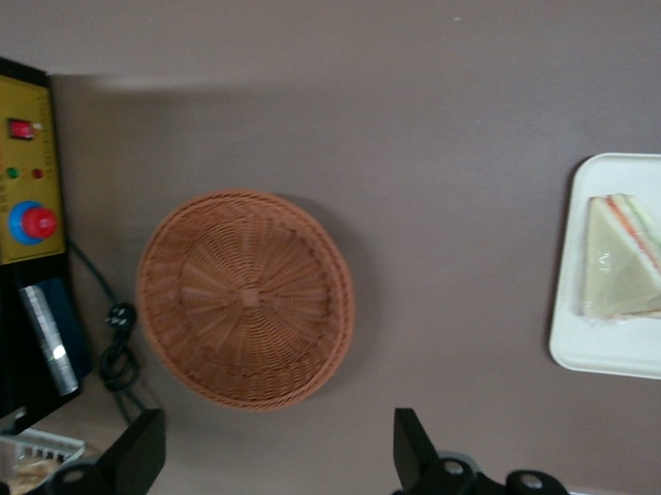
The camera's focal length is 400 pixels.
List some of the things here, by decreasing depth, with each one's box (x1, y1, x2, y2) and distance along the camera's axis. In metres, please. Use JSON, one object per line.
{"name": "white plastic basket", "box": [0, 429, 86, 481], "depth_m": 0.649}
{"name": "black power cord", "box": [67, 240, 146, 425], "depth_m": 0.613}
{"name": "brown wicker basket", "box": [137, 190, 355, 410], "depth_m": 0.551}
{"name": "white rectangular tray", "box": [549, 154, 661, 378], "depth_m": 0.486}
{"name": "wrapped sandwich", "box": [584, 194, 661, 318], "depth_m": 0.474}

